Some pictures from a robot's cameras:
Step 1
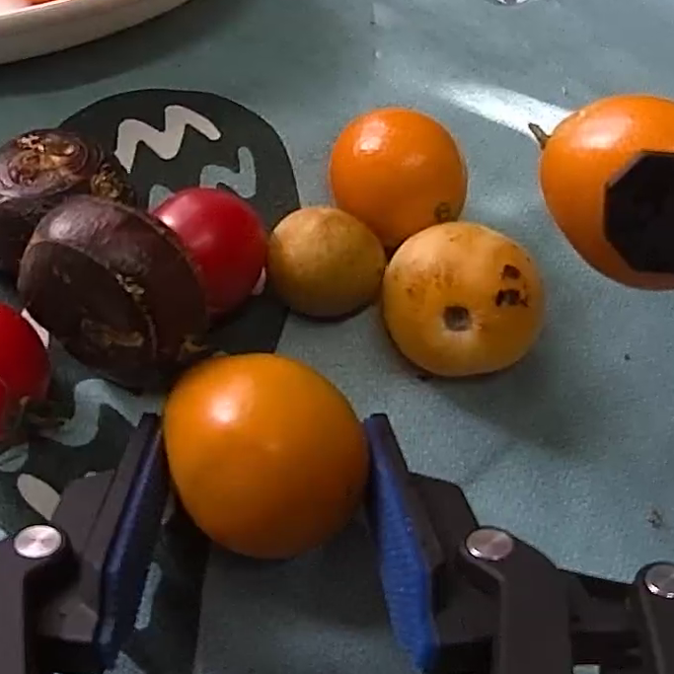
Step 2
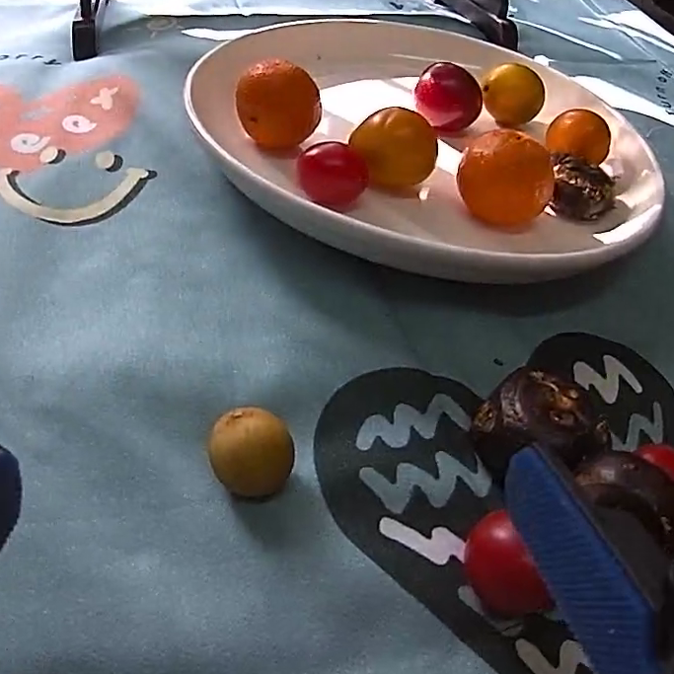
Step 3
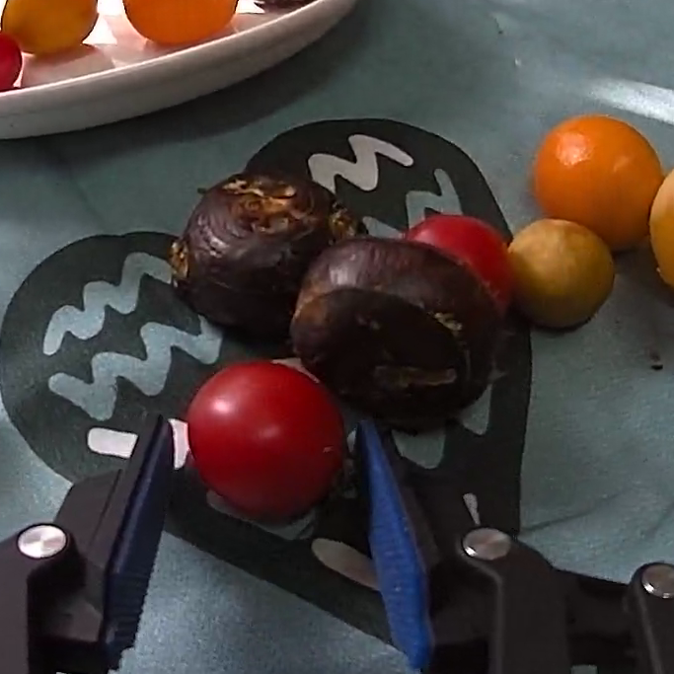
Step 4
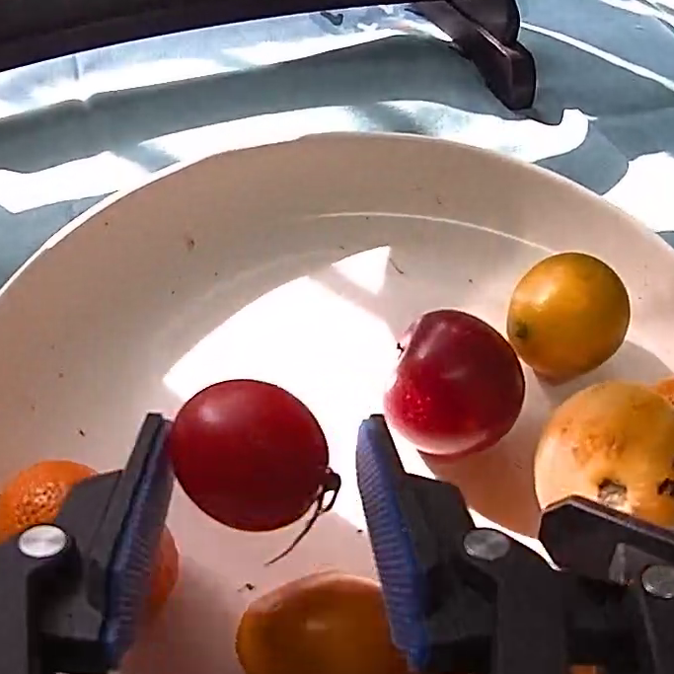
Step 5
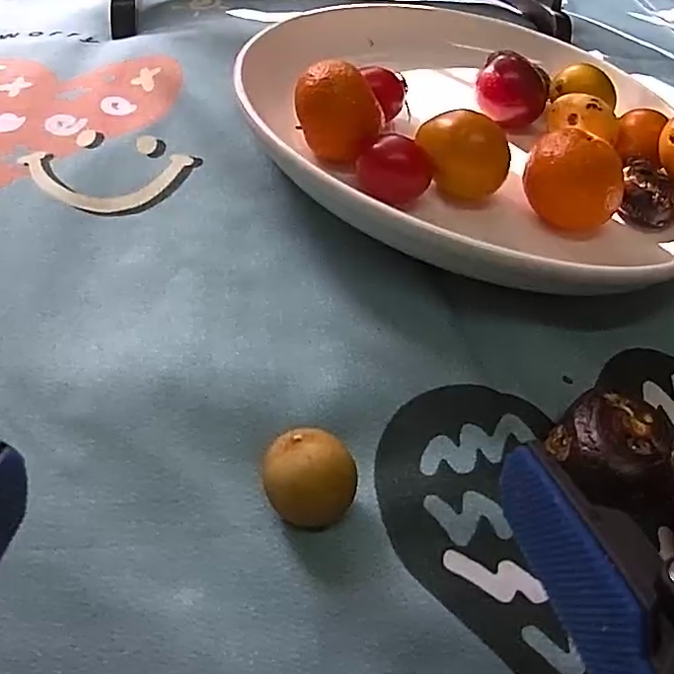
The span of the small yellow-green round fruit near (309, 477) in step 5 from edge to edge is 2.5 cm.
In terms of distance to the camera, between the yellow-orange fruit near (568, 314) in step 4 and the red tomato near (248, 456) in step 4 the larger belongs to the yellow-orange fruit.
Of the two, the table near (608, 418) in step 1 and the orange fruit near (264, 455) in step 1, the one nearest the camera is the orange fruit.
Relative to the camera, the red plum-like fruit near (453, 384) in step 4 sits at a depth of 14.6 cm.
